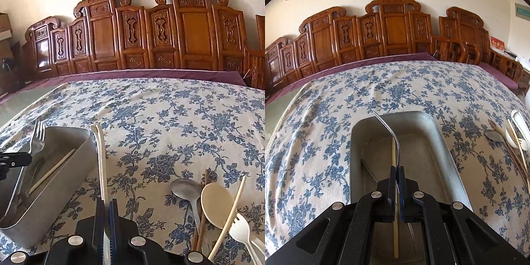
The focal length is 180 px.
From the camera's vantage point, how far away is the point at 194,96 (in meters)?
0.50

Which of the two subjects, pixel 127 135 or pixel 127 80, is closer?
pixel 127 135

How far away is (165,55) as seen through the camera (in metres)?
1.21

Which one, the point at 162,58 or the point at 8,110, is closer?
the point at 8,110

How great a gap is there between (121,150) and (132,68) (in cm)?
111.6

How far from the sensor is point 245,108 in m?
0.42

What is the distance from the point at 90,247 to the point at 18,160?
0.20m

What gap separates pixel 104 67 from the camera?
1415mm

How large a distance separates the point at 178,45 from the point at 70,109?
966mm

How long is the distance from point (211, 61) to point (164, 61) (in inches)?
13.16

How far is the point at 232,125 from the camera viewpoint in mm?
361

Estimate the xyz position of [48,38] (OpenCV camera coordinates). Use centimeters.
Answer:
(-77.1, -96.6, 150.1)

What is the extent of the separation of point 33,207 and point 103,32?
1.45 m

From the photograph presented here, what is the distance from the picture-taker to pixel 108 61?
138.4cm

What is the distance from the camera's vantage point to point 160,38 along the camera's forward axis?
1.18 metres

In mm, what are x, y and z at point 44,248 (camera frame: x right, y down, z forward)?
(-108, 144, 176)

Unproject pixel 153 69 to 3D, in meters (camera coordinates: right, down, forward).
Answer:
(0.150, -0.440, 1.217)

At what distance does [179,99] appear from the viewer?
49.2 cm

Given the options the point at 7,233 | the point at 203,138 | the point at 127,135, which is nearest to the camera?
the point at 7,233

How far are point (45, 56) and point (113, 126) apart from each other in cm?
164.0

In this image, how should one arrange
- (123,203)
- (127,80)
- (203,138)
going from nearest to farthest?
(123,203) < (203,138) < (127,80)

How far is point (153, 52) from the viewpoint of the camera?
1234 mm

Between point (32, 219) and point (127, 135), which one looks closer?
point (32, 219)
